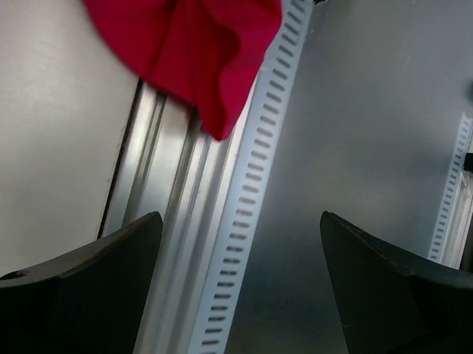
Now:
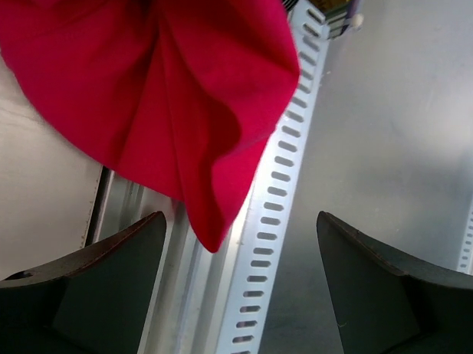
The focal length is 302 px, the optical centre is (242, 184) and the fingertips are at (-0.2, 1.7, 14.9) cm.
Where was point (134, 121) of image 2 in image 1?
[163, 45]
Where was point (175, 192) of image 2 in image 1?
[191, 96]
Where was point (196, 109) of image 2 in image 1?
[208, 38]
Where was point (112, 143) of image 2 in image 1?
[146, 61]
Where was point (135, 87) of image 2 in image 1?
[164, 19]
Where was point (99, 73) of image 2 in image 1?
[142, 7]
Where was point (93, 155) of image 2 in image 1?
[134, 66]
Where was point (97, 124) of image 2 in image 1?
[138, 45]
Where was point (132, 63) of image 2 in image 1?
[164, 3]
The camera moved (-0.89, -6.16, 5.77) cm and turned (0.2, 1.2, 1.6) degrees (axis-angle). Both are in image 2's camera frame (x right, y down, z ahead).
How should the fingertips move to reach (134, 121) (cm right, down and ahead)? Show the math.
Same point in image 1: (163, 45)
Lens distortion: small
Without the rotation = (163, 45) rotated by (-0.2, -1.2, -1.6) degrees = (152, 48)
Shift in y = 48 - 121 = -73 px
Pixels from centre = 48 - 184 = -136 px
Depth = (focal length · move down - pixels from centre · move ahead) / shift = (302 · (-6.16) - (-136) · 5.77) / (-73) = (-1860.32 - (-784.72)) / (-73) = -1075.6 / (-73) = 14.7 cm
Right of the camera = (x - centre x) · depth / focal length = (134 - 242) · 14.7 / 302 = -5.3 cm
Down from the camera = (y - centre y) · depth / focal length = (121 - 184) · 14.7 / 302 = -3.1 cm
From the fingertips = (right, down, depth) - fingertips = (-5.3, -3.1, 14.7) - (-0.2, 1.7, 14.9) = (-5.1, -4.8, -0.2) cm
Would the fingertips close on that exact spot? no
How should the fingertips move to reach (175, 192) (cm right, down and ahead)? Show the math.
Same point in image 1: (191, 96)
Lens distortion: small
Without the rotation = (191, 96) rotated by (-0.2, -1.2, -1.6) degrees = (182, 98)
Shift in y = 98 - 192 = -94 px
Pixels from centre = 98 - 184 = -86 px
Depth = (focal length · move down - pixels from centre · move ahead) / shift = (302 · (-6.16) - (-86) · 5.77) / (-94) = (-1860.32 - (-496.22)) / (-94) = -1364.1 / (-94) = 14.5 cm
Right of the camera = (x - centre x) · depth / focal length = (175 - 242) · 14.5 / 302 = -3.2 cm
Down from the camera = (y - centre y) · depth / focal length = (192 - 184) · 14.5 / 302 = 0.4 cm
From the fingertips = (right, down, depth) - fingertips = (-3.2, 0.4, 14.5) - (-0.2, 1.7, 14.9) = (-3.0, -1.3, -0.4) cm
Would the fingertips close on that exact spot? maybe
